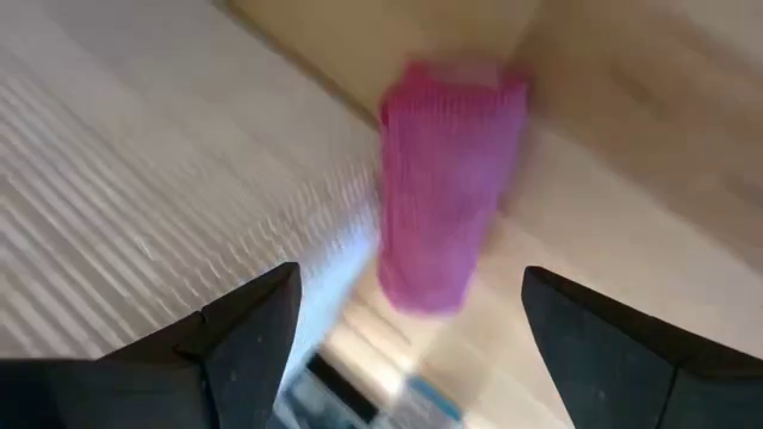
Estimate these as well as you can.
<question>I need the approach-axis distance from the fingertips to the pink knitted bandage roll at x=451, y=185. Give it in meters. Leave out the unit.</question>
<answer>0.034</answer>
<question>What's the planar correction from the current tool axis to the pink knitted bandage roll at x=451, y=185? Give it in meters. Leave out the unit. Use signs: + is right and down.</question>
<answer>0.013, -0.020</answer>
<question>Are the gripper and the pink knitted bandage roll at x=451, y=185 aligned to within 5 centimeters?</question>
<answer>Yep.</answer>
